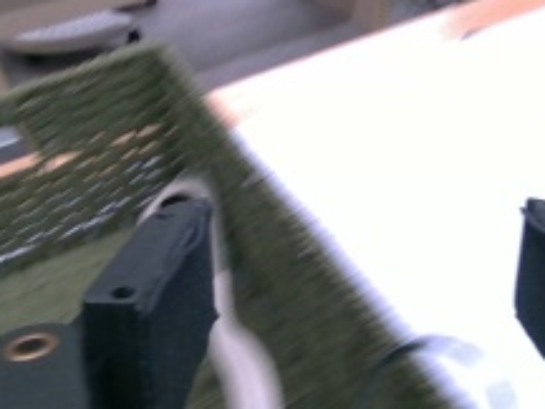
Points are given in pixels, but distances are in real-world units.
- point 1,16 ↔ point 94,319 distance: 144.3 cm.
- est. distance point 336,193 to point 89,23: 164.7 cm.
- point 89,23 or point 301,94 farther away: Point 89,23.
